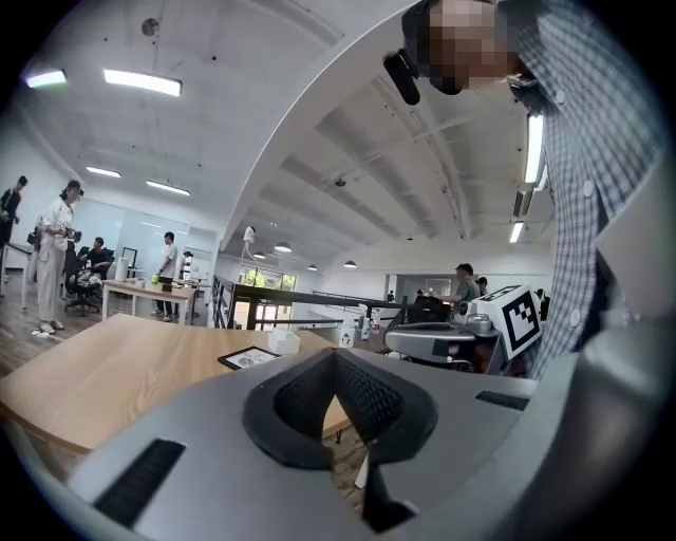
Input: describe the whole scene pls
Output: It's a wide fisheye view of a bright indoor workspace with white walls, ceiling lights and several people standing or sitting around. A light wood table sits in front with the gray and black gripper in the foreground. Someone in a checkered shirt is close by on the right, with a railing and windows further back.
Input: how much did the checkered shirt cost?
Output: Can't tell from the photo.
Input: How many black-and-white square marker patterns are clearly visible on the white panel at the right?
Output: There is one marker pattern on it.
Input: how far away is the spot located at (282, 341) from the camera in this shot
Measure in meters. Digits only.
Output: 0.65
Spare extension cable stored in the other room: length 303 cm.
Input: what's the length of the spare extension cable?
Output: 303 cm
